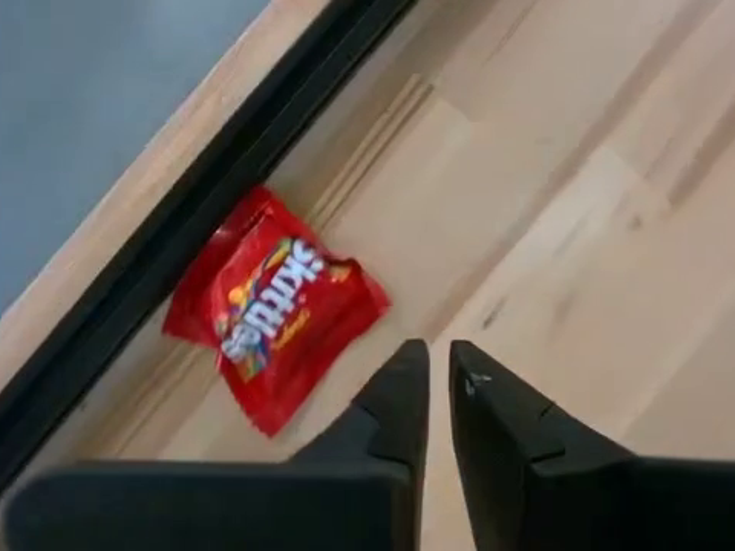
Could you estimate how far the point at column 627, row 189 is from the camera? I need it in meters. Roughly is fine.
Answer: The camera is 0.20 meters from the point at column 627, row 189.
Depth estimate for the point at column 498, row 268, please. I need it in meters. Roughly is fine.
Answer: The camera is 0.20 meters from the point at column 498, row 268.
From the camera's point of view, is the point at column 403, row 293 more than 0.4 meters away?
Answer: no
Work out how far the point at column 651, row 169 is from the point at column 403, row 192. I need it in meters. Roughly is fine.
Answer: Close to 0.11 meters.
